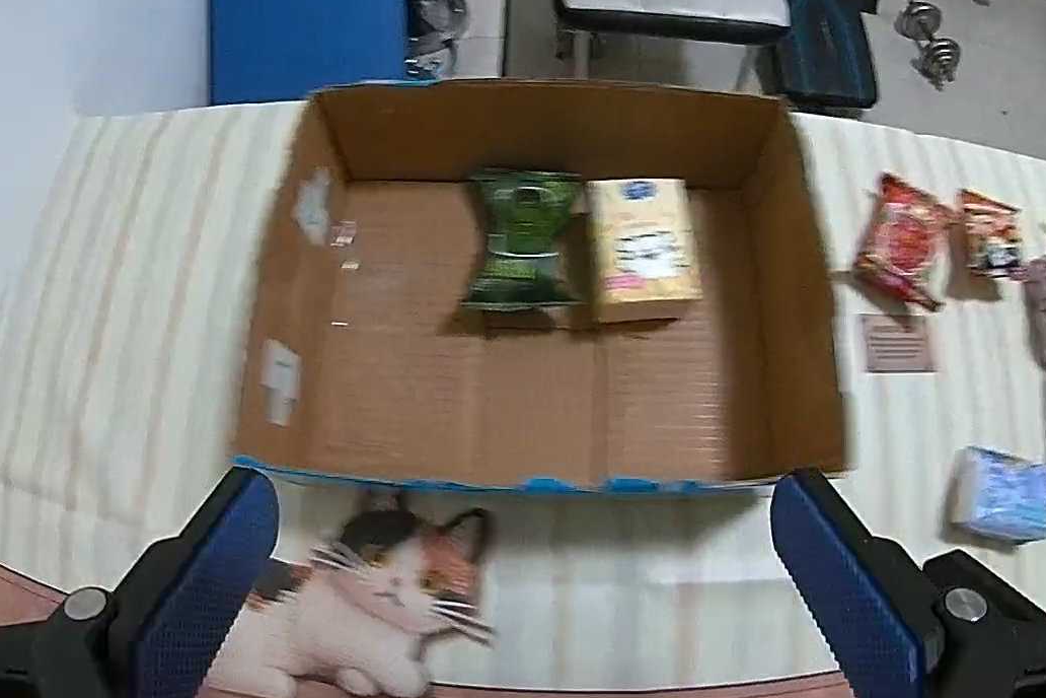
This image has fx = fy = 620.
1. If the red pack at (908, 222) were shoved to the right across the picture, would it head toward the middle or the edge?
the edge
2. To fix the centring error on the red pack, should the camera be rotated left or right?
right
